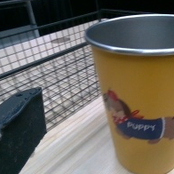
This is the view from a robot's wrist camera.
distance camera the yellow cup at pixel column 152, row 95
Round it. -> Around 10 centimeters.
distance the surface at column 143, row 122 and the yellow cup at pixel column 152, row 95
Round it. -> Around 2 centimeters.
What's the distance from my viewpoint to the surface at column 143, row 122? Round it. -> Around 12 centimeters.
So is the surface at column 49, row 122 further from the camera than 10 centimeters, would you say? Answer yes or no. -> Yes.
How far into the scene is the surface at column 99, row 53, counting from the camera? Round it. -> Around 11 centimeters.
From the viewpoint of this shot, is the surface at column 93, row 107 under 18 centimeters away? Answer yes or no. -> No.
